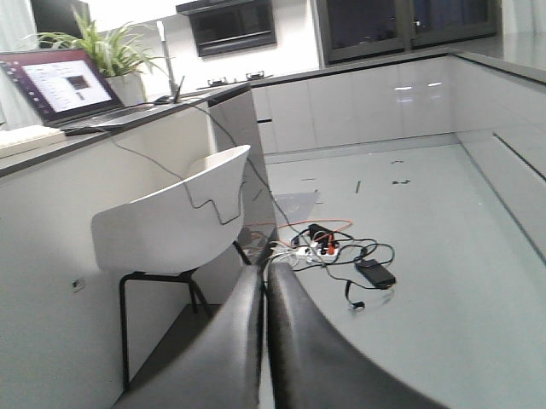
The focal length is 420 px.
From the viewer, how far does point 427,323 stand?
5.139 ft

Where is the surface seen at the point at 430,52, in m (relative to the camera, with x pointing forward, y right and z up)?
(3.537, 1.391, 1.124)

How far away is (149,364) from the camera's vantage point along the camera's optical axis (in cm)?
163.5

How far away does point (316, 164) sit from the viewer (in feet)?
12.701

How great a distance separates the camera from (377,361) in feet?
4.698

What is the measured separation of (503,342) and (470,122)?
1.836 metres

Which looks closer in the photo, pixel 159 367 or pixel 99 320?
pixel 99 320

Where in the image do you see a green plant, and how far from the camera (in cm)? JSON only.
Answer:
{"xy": [107, 48], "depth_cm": 145.4}

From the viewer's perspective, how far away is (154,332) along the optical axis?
68.18 inches

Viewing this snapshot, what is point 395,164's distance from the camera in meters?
3.446

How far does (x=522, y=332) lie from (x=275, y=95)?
2.974m

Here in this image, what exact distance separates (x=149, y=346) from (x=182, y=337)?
0.448 feet

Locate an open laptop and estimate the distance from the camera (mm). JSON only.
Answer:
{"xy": [63, 86], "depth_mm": 1250}

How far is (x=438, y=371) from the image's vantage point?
134.7 centimetres

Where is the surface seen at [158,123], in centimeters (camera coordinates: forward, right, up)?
(123.0, -30.7, 18.4)

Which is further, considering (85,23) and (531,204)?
(531,204)

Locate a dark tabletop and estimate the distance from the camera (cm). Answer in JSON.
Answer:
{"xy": [43, 148], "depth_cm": 93.9}

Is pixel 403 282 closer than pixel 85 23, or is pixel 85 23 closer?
pixel 85 23

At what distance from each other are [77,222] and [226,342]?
1.388 metres

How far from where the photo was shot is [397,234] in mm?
2281
